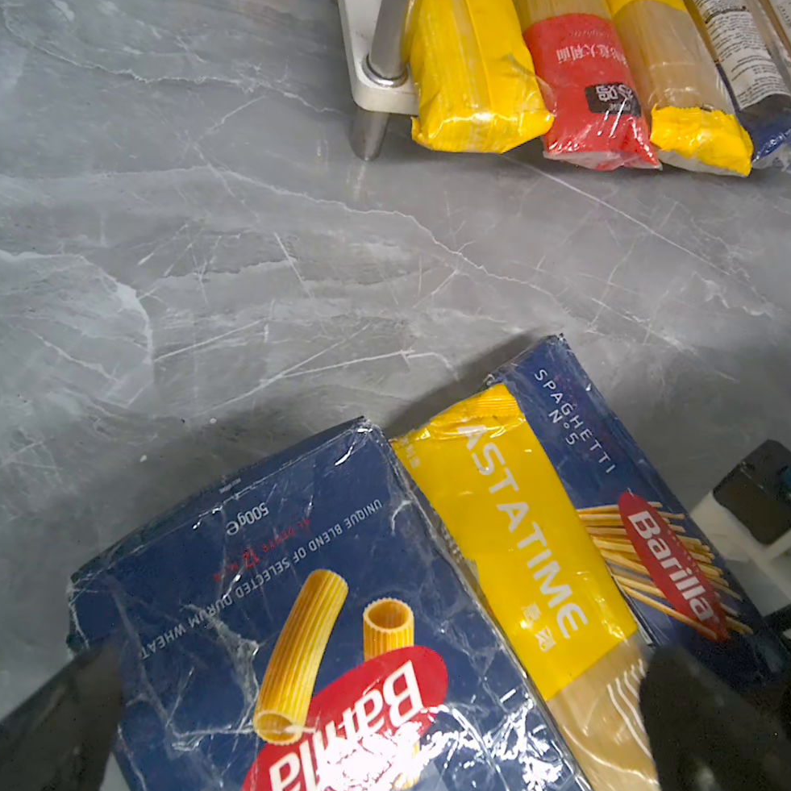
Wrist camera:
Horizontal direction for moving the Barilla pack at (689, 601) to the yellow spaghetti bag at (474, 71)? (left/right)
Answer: Left.
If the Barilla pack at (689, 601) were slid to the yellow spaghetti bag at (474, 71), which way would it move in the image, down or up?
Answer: Up.
